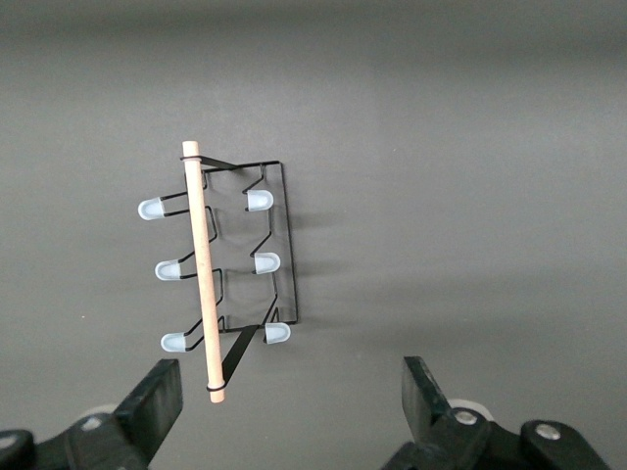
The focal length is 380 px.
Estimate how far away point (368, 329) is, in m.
0.54
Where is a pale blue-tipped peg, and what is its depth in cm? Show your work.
Pixel: (151, 210)
Opposite edges: (138, 211), (163, 207)
Span in pixels = sqrt((163 - 138)**2 + (211 - 207)**2) = 25 px
Actual span ~ 2.5 cm
Depth = focal length * actual span / span in pixels = 380 * 2.5 / 25 = 38.0 cm
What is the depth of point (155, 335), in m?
0.55
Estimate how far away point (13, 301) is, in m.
0.55
